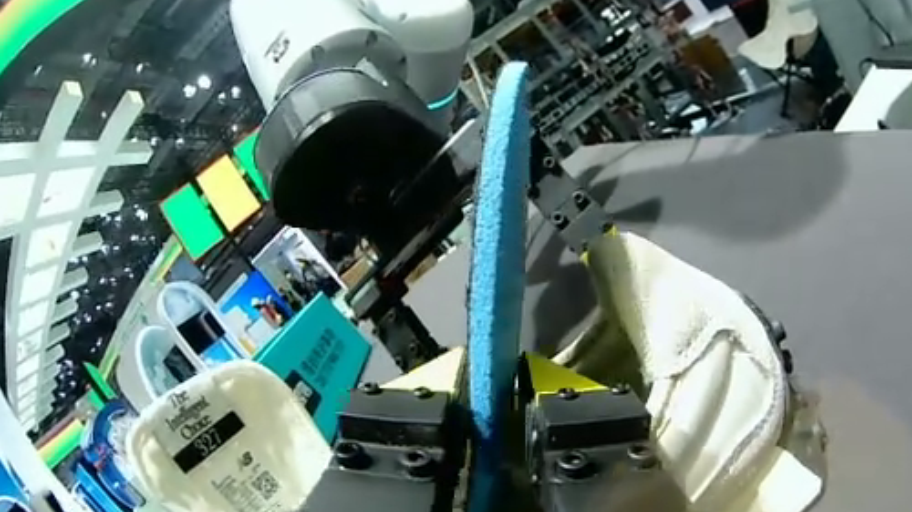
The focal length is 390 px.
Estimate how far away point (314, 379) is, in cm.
45.4
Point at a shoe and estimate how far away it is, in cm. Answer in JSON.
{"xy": [708, 359], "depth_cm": 9.1}
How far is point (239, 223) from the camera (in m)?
4.891
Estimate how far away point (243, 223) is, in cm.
491.3
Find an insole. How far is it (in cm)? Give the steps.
Position in the image: (495, 248)
Edges: (470, 293), (525, 296)
Size in the image = √((525 − 470)² + (296 − 293)²) = 55 px
Actual size ≈ 1.4 cm
Distance = focal length × actual size ÷ size in the image = 390 × 1.4 ÷ 55 = 9.9 cm
